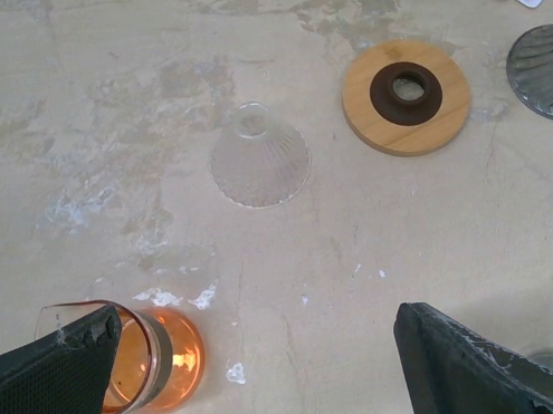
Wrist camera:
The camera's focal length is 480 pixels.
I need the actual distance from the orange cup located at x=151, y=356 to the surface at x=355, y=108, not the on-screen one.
291 millimetres

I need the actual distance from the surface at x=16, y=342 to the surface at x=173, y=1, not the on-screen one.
366 millimetres

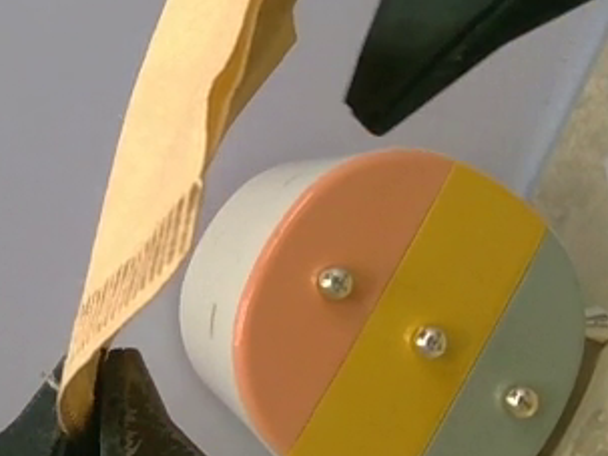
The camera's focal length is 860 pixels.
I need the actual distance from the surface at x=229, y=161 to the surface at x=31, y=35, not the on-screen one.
194 millimetres

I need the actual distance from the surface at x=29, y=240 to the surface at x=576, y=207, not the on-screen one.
447 millimetres

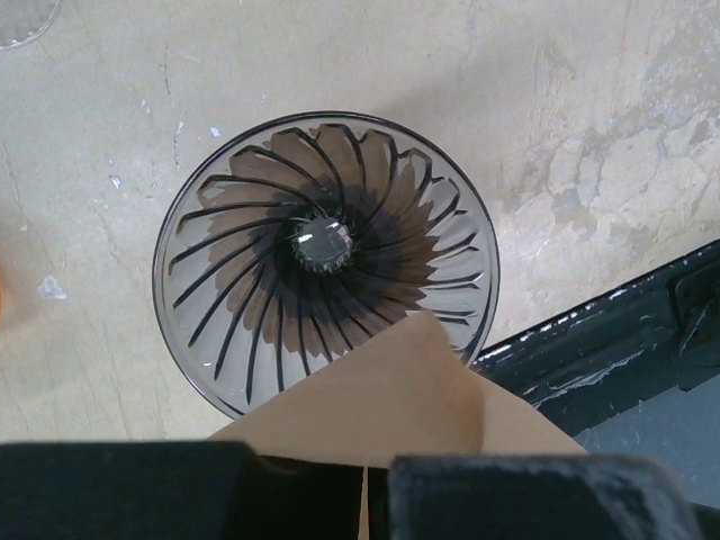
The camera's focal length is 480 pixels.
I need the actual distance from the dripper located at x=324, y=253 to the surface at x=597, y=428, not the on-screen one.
337 millimetres

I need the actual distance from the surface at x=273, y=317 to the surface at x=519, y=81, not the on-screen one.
257 millimetres

